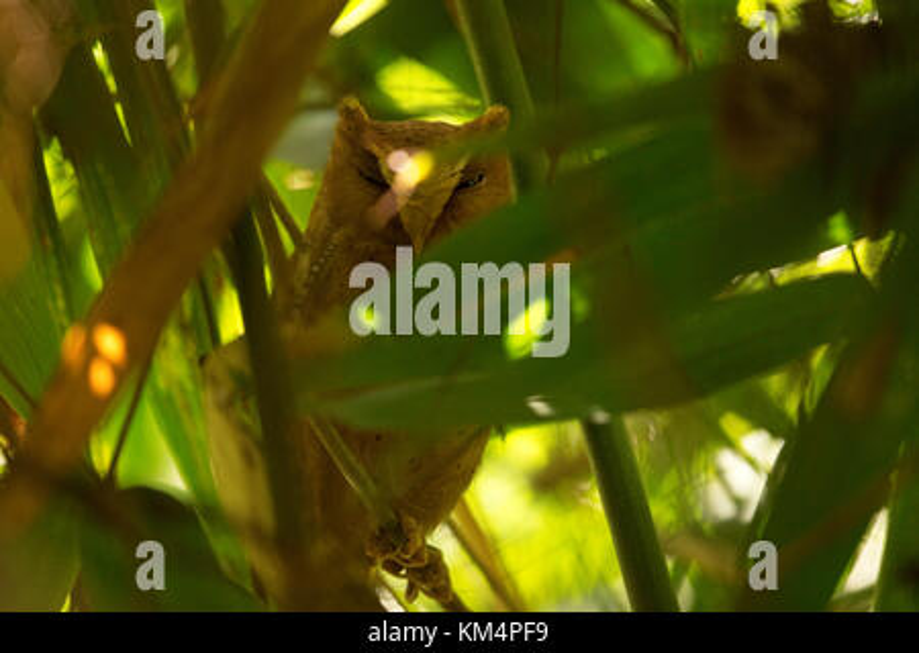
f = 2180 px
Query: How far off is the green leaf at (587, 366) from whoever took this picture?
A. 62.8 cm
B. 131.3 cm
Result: A. 62.8 cm
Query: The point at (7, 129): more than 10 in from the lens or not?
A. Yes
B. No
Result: A. Yes
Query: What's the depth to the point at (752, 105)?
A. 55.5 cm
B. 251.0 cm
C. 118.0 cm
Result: A. 55.5 cm
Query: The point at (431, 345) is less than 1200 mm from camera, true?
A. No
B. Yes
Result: B. Yes
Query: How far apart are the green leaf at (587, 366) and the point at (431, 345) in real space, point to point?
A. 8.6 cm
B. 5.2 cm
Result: B. 5.2 cm
